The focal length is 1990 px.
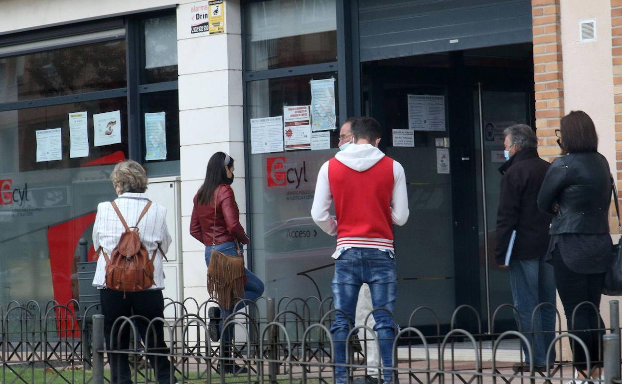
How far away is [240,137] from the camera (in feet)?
65.2

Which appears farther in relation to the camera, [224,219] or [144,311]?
[224,219]

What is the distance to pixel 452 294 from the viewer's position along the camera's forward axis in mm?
19859

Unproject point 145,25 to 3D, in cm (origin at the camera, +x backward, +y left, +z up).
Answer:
(-2134, 177, 178)

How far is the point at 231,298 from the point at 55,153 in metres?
6.75

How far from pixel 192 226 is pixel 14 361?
2909 mm

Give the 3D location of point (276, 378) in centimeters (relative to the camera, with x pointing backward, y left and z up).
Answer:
(-1108, 19, -103)

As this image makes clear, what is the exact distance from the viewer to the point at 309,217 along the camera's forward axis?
1919cm

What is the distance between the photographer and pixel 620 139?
14883 mm

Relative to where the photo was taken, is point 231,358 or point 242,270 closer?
point 231,358

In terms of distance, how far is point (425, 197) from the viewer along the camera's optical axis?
64.6ft

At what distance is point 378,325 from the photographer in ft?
40.4

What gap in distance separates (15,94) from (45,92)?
0.76m

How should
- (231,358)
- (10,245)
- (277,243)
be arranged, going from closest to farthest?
(231,358) < (277,243) < (10,245)

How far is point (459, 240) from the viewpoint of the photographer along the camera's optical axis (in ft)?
65.1

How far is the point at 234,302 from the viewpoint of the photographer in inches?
655

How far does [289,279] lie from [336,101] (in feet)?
6.27

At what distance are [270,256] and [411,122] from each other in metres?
1.92

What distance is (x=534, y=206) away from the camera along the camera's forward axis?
48.3ft

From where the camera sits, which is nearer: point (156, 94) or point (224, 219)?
point (224, 219)

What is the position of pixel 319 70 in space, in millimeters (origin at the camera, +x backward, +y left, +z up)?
(-18859, -83, 1148)

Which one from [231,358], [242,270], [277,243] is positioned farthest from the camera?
[277,243]

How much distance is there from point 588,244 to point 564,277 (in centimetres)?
33
